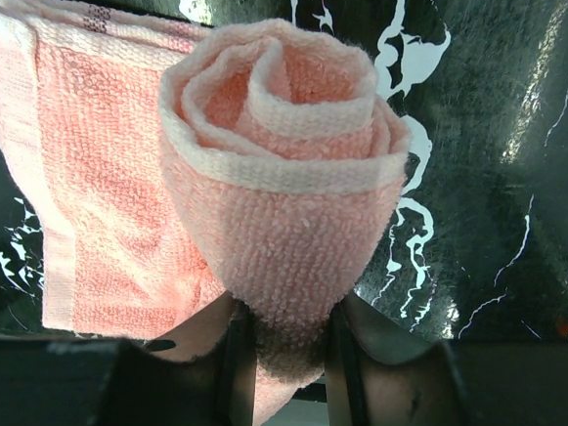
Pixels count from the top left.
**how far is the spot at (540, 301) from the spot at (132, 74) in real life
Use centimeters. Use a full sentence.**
The straight-line distance between the spot at (132, 74) and the spot at (540, 301) is 21.0cm.

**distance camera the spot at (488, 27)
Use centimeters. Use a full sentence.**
Measured from the camera, the spot at (488, 27) is 12.1cm away.

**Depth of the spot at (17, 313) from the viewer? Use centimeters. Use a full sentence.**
Looking through the camera, the spot at (17, 313) is about 27.1cm away.

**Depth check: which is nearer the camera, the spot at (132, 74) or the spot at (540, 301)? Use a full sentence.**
Measured from the camera, the closer of the spot at (132, 74) and the spot at (540, 301) is the spot at (132, 74).

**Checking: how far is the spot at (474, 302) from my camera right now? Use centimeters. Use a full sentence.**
The spot at (474, 302) is at a depth of 19.4cm.

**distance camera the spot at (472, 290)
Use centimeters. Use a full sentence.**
The distance between the lens and the spot at (472, 290) is 18.9cm.

